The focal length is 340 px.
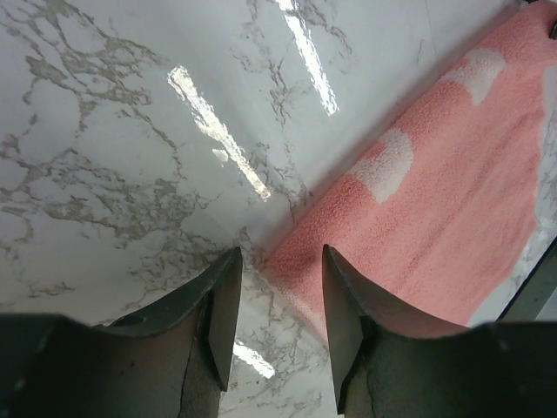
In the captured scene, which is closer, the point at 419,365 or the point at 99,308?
the point at 419,365

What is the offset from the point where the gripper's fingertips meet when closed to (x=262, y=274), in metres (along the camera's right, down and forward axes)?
(-0.008, 0.011, 0.010)

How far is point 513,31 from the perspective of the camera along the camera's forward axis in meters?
0.20

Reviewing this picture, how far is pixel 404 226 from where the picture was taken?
0.666 feet

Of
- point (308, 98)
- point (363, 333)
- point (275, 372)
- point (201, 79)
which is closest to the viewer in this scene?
point (363, 333)

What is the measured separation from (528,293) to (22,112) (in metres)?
0.55

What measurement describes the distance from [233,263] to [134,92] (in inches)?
2.59

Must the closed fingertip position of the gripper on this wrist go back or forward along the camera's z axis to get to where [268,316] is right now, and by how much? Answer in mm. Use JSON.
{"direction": "forward", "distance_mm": 29}

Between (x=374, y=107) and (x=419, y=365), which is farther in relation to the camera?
(x=374, y=107)

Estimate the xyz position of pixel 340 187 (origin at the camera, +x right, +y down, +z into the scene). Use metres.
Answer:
(0.027, -0.011, 0.164)

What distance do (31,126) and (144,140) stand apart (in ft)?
0.10

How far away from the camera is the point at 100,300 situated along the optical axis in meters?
0.12

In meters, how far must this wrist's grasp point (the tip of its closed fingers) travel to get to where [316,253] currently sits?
0.02

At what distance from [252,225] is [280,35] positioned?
3.09 inches

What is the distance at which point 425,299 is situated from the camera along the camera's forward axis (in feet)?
0.84

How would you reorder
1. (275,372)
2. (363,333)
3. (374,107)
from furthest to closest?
1. (275,372)
2. (374,107)
3. (363,333)

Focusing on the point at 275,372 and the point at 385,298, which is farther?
the point at 275,372

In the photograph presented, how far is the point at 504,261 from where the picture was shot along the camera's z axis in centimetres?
31.9

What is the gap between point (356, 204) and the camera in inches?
6.41

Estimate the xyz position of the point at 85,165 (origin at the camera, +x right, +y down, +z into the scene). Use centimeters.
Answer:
(-6.3, -1.4, 10.8)

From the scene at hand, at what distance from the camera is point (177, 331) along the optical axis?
0.208 ft

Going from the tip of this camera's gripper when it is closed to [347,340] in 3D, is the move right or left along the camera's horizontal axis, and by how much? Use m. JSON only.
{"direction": "right", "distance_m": 0.019}

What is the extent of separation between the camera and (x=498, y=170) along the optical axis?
25.2cm

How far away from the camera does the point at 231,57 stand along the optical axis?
0.404 feet

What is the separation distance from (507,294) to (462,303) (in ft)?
0.52

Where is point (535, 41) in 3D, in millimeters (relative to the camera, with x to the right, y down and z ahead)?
(151, -101, 202)

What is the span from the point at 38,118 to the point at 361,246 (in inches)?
5.90
